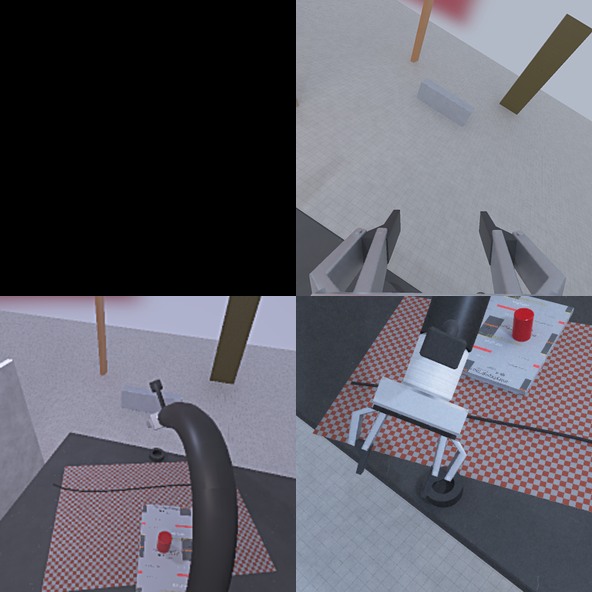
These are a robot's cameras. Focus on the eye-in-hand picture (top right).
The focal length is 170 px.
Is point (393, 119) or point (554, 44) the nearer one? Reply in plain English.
Looks like point (393, 119).

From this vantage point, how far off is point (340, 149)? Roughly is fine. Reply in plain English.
Its depth is about 125 centimeters.

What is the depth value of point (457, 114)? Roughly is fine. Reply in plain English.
Around 188 centimeters.

